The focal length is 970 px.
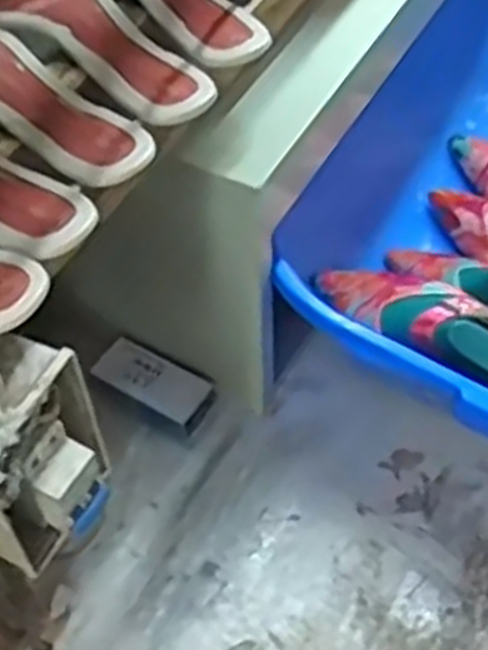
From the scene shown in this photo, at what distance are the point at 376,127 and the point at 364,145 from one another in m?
0.03

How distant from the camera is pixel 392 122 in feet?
3.45

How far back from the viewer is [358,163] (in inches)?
39.75

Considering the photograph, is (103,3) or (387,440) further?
(387,440)

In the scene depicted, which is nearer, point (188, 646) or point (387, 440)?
point (188, 646)

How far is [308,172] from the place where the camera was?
987 millimetres

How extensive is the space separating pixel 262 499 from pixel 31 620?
0.21m

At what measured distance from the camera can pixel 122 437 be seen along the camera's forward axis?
0.83 metres

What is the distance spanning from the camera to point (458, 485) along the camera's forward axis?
821mm

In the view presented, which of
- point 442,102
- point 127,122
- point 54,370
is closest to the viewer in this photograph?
point 54,370

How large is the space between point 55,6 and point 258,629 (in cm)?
47.3

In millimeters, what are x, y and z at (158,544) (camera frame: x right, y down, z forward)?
(-70, 178, 785)

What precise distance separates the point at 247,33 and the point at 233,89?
1.55 inches

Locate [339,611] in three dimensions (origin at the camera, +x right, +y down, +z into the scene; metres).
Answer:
(0.075, 0.224, 0.752)

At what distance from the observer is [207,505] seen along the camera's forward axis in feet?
2.65

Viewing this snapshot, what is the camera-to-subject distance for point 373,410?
0.86 meters

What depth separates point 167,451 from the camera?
0.83 metres

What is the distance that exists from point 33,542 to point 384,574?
312 millimetres

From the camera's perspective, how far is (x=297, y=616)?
747mm

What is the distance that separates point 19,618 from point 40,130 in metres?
0.38

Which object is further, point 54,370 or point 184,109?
point 184,109

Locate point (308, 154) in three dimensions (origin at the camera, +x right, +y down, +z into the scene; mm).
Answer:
(65, -172, 982)

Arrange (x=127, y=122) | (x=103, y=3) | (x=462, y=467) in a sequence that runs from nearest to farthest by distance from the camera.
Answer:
(x=127, y=122) → (x=103, y=3) → (x=462, y=467)
